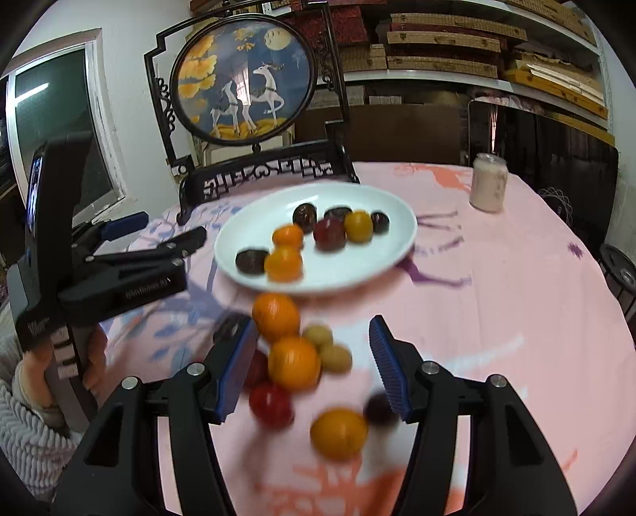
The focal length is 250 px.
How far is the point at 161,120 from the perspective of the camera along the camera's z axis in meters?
0.396

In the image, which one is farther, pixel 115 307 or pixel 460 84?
pixel 460 84

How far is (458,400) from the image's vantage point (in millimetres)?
57

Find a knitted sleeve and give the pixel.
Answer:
[24, 416]

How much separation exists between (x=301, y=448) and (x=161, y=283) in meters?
0.137

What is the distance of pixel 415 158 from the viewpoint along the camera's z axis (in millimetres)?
1009

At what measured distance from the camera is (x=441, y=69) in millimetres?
727

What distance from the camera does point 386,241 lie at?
29.1 centimetres

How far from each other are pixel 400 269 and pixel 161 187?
1.437 metres

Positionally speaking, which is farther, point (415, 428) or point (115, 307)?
point (415, 428)

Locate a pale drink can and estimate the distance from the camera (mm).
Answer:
(489, 182), 303 mm

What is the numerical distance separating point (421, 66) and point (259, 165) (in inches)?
36.36

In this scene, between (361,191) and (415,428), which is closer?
(415,428)

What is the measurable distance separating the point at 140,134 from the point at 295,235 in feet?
4.413

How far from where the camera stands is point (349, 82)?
0.958 m

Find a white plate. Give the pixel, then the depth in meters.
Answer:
(381, 254), 0.273 meters

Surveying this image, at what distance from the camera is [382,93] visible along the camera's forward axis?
0.967 m

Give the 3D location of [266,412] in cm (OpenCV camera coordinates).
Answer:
(-3.1, 10.0, 13.4)

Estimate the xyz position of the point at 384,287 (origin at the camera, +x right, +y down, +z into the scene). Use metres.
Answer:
(0.072, 0.029, 0.243)

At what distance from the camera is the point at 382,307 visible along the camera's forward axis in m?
0.222
